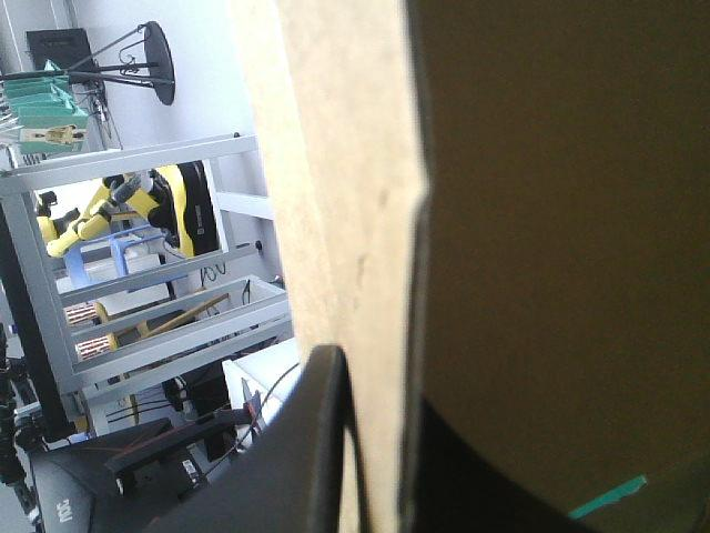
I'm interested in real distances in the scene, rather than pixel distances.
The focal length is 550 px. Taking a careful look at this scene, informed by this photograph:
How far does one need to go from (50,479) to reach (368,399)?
1.83m

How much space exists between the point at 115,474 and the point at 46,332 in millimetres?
571

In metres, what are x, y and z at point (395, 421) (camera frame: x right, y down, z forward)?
(0.007, 0.028, 0.084)

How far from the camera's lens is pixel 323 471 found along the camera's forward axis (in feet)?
0.24

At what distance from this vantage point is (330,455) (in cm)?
7.7

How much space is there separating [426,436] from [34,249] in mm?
1943

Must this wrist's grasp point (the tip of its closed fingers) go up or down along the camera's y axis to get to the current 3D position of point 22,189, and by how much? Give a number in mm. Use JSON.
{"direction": "up", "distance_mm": 186}

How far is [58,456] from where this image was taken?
1699mm

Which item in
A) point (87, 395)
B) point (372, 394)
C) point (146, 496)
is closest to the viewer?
point (372, 394)

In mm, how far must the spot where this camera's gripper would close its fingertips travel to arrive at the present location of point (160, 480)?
1548

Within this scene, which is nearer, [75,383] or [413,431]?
[413,431]

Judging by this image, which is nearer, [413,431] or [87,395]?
[413,431]

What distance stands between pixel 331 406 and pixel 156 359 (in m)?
1.97

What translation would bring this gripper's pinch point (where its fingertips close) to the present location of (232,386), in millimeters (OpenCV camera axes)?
(-389, 456, 1689)

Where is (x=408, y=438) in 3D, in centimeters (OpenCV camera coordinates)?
(0.8, 2.9, 7.9)

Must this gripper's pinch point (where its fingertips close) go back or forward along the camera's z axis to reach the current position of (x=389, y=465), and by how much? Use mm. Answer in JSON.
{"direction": "back", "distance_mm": 45}

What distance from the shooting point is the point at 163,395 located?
2369 millimetres

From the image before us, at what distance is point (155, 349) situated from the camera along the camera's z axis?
1.90m

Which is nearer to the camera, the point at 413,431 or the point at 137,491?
the point at 413,431

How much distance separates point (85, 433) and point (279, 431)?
7.037 feet

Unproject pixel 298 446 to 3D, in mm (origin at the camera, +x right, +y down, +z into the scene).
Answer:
(-7, 29, 77)

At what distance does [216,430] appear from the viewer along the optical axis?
1554 millimetres

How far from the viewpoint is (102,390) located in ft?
6.30

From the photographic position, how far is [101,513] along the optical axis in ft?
4.48

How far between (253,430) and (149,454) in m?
0.29

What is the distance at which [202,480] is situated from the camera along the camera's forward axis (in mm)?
1470

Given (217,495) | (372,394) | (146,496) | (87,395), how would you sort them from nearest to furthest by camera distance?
(217,495)
(372,394)
(146,496)
(87,395)
